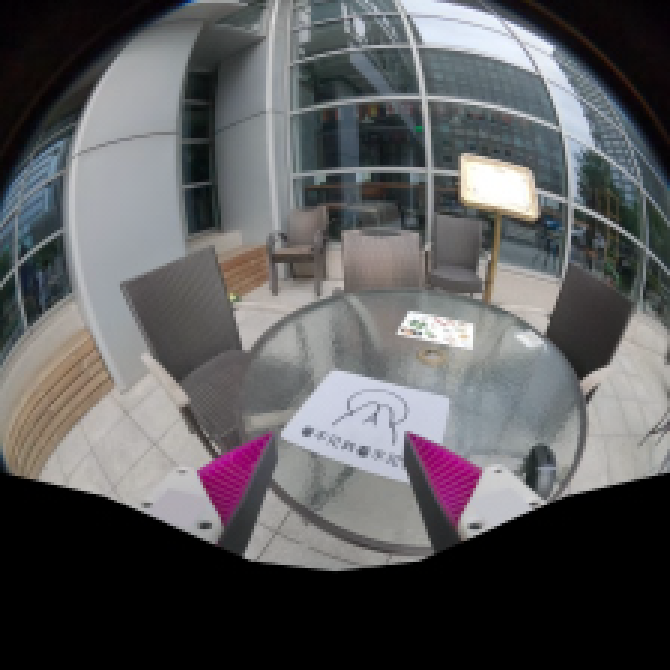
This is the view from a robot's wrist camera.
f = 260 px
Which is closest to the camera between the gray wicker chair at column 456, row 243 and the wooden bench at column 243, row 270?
the gray wicker chair

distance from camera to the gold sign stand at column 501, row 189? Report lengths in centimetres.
93.7 cm

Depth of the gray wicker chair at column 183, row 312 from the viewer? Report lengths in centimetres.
108.5 cm

